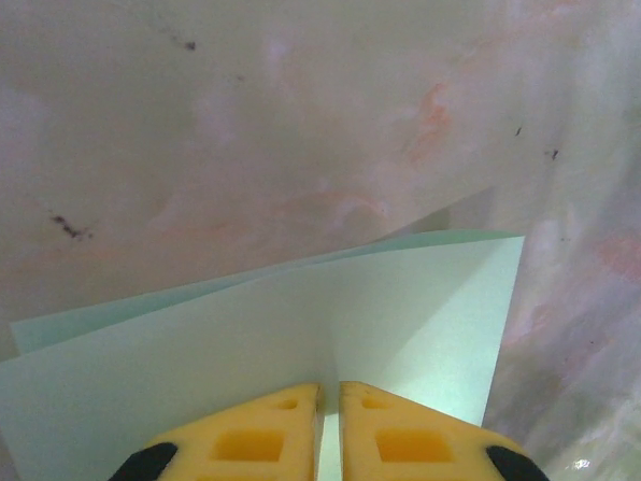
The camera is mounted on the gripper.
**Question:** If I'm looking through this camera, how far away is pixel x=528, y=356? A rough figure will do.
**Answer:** 133 mm from the camera.

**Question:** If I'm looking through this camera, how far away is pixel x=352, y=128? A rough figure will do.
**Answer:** 75 mm from the camera.

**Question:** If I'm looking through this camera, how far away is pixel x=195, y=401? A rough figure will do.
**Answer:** 77 mm from the camera.

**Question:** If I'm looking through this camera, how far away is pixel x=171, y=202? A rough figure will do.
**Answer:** 64 mm from the camera.

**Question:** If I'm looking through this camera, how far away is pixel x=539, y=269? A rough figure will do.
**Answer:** 119 mm from the camera.

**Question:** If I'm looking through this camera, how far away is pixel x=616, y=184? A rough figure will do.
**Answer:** 125 mm from the camera.

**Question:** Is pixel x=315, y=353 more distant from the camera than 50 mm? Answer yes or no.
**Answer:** Yes

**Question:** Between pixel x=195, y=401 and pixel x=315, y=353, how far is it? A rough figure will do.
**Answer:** approx 25 mm

